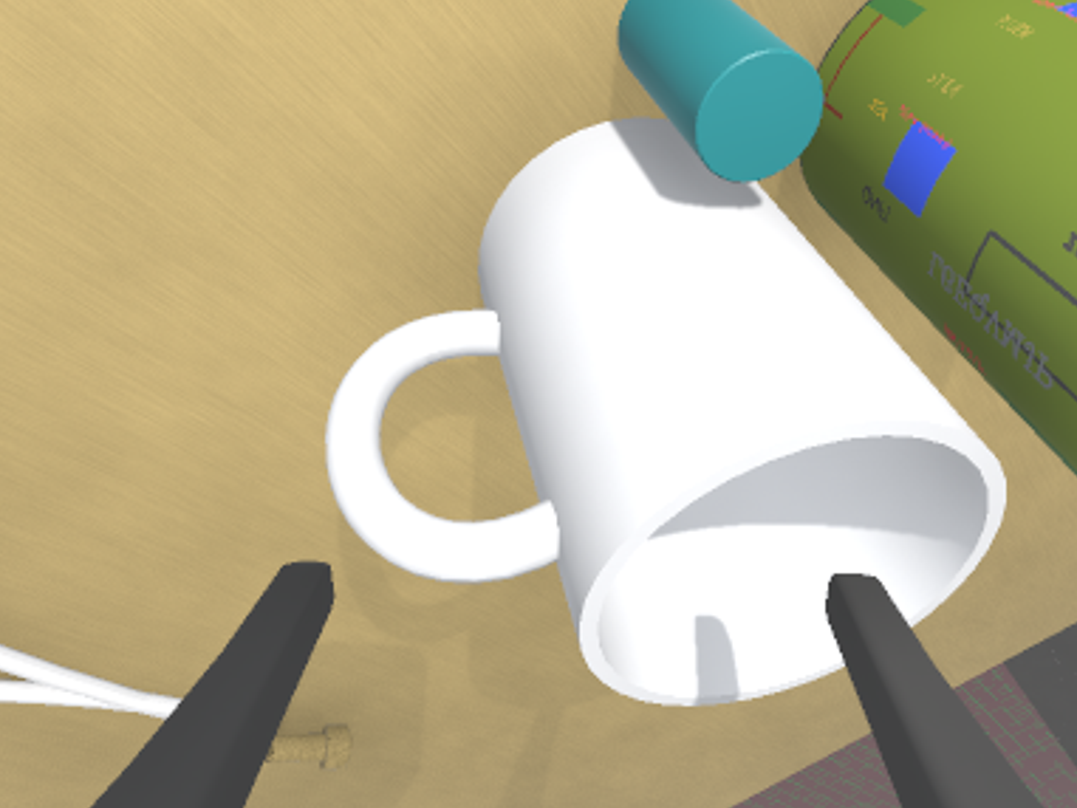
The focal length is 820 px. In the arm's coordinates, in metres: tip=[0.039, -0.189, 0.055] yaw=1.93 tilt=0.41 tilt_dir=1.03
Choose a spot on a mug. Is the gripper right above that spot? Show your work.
Mug: pixel (665, 402)
Where the gripper would land: (468, 213)
Gap right in the picture ≈ 0.018 m
Gap up in the picture ≈ 0.013 m (measured parallel to the ground, though from here the point appears below the landing spot)
Picture right, in the arm's axes = (cos(yaw), sin(yaw)) = (cos(1.93), sin(1.93)) = (-0.352, 0.936)
Picture up, in the arm's axes = (-sin(yaw), cos(yaw)) = (-0.936, -0.352)
Move = gap right × picture right + gap up × picture up = 0.018 × (-0.352, 0.936) + 0.013 × (-0.936, -0.352) = (-0.019, 0.012) m
Goal = tip + move = (0.039, -0.189) + (-0.019, 0.012) = (0.020, -0.177) m
Distance to move = √((-0.019)² + 0.012²) = 0.022 m
Lined up (within 0.02 m)? 0.022 ≥ 0.02, so no
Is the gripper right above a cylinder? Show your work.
Cylinder: pixel (719, 77)
Where the gripper would land: (468, 213)
Gap right in the picture ≈ 0.037 m
Gap up in the picture ≈ 0.044 m
Picture right, in the arm's axes = (cos(yaw), sin(yaw)) = (cos(1.93), sin(1.93)) = (-0.352, 0.936)
Picture up, in the arm's axes = (-sin(yaw), cos(yaw)) = (-0.936, -0.352)
Move = gap right × picture right + gap up × picture up = 0.037 × (-0.352, 0.936) + 0.044 × (-0.936, -0.352) = (-0.054, 0.019) m
Goal = tip + move = (0.039, -0.189) + (-0.054, 0.019) = (-0.015, -0.170) m
Distance to move = √((-0.054)² + 0.019²) = 0.057 m
Lined up (within 0.02 m)? 0.057 ≥ 0.02, so no
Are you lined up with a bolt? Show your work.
Bolt: pixel (312, 747)
Where the gripper would land: (468, 213)
Gap right in the picture ≈ -0.077 m
Gap up in the picture ≈ -0.207 m
Picture right, in the arm's axes = (cos(yaw), sin(yaw)) = (cos(1.93), sin(1.93)) = (-0.352, 0.936)
Picture up, in the arm's axes = (-sin(yaw), cos(yaw)) = (-0.936, -0.352)
Move = gap right × picture right + gap up × picture up = -0.077 × (-0.352, 0.936) + (-0.207) × (-0.936, -0.352) = (0.221, 0.001) m
Goal = tip + move = (0.039, -0.189) + (0.221, 0.001) = (0.260, -0.188) m
Distance to move = √(0.221² + 0.001²) = 0.221 m
Lined up (within 0.02 m)? 0.221 ≥ 0.02, so no
